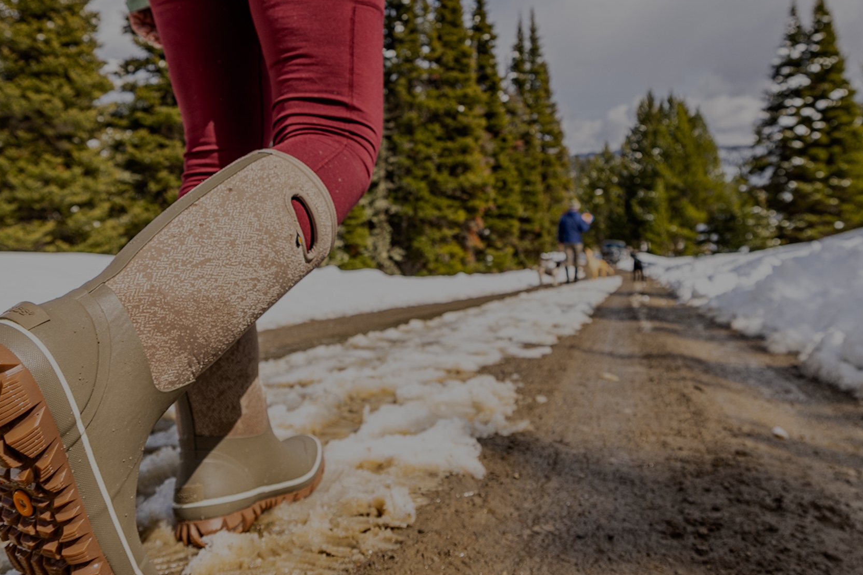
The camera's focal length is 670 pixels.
12 in of clearance, enough for the second boot near (237, 450)? Yes
Which of these two is further from the camera: the tall rubber boot near (119, 376), the second boot near (237, 450)? The second boot
Guess how far the boot sole near (29, 480) is from the lens. Roughly 18.2 in
